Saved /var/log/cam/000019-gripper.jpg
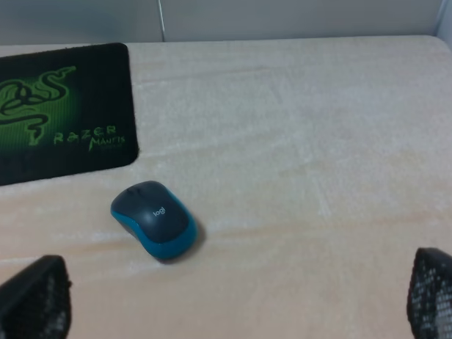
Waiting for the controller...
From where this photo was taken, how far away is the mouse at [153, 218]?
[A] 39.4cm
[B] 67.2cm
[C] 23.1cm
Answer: [A] 39.4cm
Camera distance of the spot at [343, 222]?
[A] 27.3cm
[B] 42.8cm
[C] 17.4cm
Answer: [B] 42.8cm
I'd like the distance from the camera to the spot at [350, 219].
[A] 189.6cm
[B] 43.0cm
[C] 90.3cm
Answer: [B] 43.0cm
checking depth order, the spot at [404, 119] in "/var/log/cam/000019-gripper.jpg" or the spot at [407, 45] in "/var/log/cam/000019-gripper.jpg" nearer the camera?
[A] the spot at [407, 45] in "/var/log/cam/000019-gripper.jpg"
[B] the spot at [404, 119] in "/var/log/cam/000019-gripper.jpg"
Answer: [B] the spot at [404, 119] in "/var/log/cam/000019-gripper.jpg"
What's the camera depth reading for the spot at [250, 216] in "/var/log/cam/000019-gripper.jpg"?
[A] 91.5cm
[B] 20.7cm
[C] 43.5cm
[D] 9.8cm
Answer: [C] 43.5cm
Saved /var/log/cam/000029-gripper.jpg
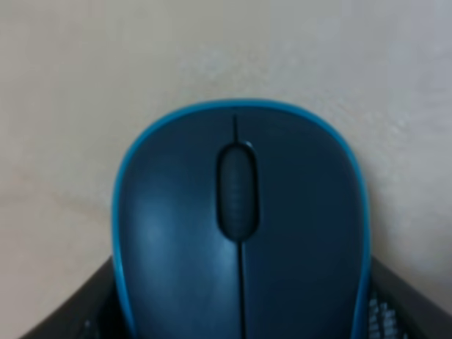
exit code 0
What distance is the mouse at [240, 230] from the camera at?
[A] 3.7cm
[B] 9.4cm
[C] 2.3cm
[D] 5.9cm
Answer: [B] 9.4cm
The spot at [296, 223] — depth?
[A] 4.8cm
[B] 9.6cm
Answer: [B] 9.6cm
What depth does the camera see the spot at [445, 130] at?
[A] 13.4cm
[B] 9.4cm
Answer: [A] 13.4cm
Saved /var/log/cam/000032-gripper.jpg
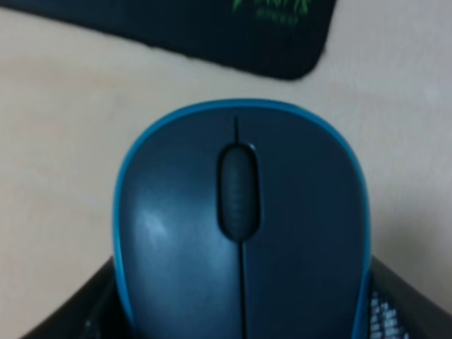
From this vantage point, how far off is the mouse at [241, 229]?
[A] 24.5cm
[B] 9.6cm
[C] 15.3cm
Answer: [B] 9.6cm
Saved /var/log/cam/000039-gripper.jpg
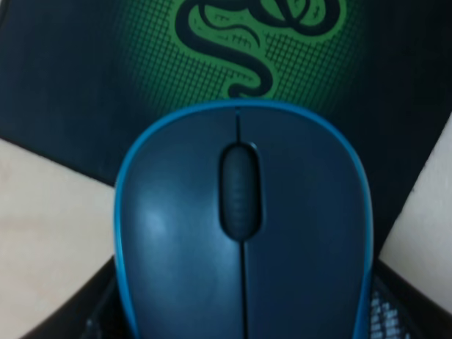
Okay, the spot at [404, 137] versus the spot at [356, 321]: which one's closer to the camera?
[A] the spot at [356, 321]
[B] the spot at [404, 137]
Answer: [A] the spot at [356, 321]
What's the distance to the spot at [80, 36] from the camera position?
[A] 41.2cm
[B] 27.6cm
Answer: [B] 27.6cm
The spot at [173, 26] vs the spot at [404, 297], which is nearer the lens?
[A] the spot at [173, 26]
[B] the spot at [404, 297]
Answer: [B] the spot at [404, 297]
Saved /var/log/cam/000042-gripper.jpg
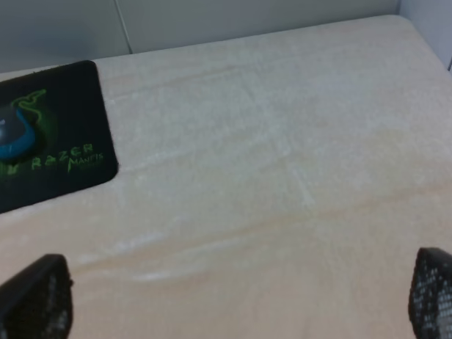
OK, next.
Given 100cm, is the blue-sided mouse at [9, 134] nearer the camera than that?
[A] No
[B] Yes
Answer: [B] Yes
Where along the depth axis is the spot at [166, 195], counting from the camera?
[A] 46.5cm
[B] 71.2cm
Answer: [A] 46.5cm
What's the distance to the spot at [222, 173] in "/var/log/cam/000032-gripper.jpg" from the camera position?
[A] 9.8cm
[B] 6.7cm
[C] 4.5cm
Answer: [A] 9.8cm
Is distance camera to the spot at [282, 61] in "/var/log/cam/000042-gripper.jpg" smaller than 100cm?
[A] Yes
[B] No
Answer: [A] Yes
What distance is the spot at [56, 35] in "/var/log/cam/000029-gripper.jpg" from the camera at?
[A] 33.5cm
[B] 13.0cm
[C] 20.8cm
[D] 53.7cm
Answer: [B] 13.0cm
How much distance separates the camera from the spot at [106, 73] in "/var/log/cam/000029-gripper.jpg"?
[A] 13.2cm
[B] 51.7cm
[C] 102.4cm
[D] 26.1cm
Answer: [A] 13.2cm
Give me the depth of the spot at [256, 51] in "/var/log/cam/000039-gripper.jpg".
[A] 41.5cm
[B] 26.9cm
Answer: [B] 26.9cm
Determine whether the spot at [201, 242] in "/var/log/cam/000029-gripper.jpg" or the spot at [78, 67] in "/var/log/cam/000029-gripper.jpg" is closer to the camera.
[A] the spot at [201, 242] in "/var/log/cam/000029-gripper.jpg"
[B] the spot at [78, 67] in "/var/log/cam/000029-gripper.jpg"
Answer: [A] the spot at [201, 242] in "/var/log/cam/000029-gripper.jpg"
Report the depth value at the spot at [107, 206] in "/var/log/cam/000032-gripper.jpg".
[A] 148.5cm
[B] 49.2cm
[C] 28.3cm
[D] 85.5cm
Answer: [C] 28.3cm
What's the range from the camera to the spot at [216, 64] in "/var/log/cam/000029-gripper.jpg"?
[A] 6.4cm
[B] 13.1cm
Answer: [B] 13.1cm
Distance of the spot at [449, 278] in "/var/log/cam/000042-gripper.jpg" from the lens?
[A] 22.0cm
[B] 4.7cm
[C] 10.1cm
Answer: [C] 10.1cm
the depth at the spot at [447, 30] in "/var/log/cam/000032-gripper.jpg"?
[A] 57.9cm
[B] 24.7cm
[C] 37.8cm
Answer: [B] 24.7cm
